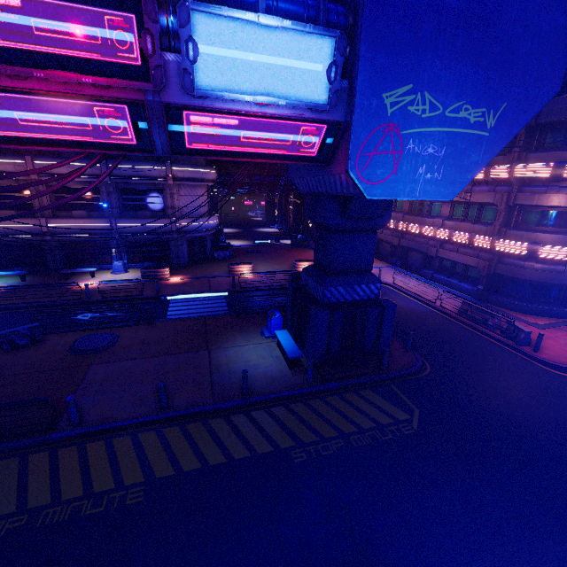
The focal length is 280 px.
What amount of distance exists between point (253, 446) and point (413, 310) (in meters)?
15.0

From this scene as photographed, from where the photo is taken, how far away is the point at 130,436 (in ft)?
30.2

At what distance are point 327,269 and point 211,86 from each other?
8.23 m

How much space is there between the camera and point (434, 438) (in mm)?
9492

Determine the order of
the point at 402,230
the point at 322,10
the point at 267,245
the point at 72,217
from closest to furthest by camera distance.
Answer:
the point at 322,10
the point at 72,217
the point at 402,230
the point at 267,245

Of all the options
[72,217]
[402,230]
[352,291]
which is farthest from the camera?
[402,230]

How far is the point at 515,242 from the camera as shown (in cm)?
1842

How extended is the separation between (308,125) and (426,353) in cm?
1231

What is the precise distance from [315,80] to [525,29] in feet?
22.0

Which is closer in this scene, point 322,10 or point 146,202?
point 322,10

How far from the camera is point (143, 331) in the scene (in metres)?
15.4

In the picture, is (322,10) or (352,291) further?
(352,291)

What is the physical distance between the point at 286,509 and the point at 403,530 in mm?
2865

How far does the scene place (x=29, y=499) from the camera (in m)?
7.31

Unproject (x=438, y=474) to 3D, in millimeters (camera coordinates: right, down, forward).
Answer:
(4512, 5572, 8273)

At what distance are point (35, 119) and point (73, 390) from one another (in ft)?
30.7

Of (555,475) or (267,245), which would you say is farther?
(267,245)

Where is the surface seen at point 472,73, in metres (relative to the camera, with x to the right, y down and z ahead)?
(5.41, -5.99, 8.10)

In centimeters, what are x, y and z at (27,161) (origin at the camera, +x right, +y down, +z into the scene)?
(-1913, -912, 2122)

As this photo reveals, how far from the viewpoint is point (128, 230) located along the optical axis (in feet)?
81.3

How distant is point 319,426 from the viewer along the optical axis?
9.81m

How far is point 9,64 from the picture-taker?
17.7 ft

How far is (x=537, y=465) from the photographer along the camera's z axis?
8.63m
